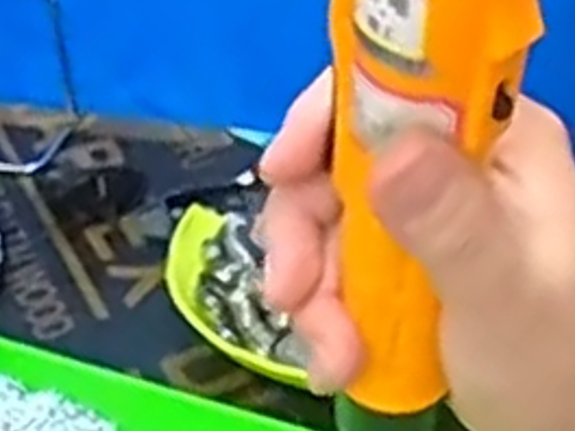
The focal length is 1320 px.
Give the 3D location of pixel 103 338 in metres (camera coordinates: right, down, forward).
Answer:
(-0.076, 0.051, 0.544)

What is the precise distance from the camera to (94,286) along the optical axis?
0.566 metres

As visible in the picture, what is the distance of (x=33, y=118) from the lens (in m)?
0.670

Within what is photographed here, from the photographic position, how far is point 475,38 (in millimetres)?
269

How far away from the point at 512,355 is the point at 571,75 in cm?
29.5

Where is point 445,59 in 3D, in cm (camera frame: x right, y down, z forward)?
(3.3, -3.2, 27.4)

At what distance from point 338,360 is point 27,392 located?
178mm

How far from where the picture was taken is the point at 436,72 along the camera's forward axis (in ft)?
0.907

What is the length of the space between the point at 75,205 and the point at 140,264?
0.177 ft

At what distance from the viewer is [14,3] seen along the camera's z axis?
2.060 ft

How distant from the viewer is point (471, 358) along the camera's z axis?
315 mm

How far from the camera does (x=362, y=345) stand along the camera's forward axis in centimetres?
34.5

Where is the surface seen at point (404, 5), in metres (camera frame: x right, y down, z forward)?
(0.024, -0.042, 0.267)

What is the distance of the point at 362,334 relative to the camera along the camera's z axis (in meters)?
0.344

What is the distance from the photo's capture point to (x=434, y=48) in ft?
0.891
